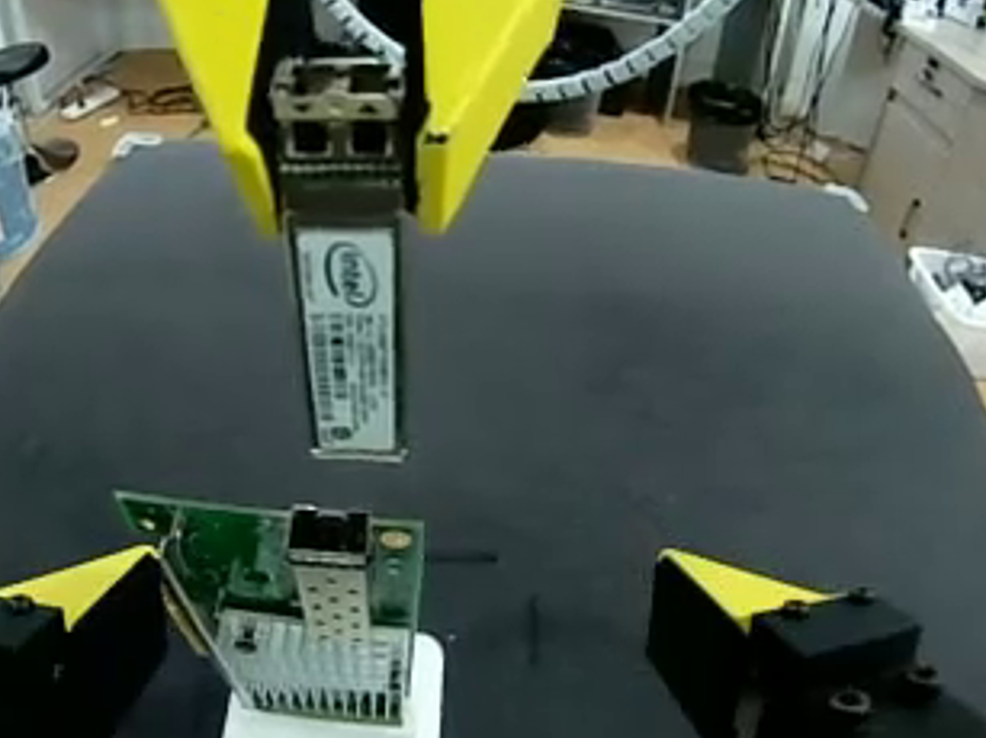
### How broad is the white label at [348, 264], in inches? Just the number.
0.6

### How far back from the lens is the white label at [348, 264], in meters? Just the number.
0.107

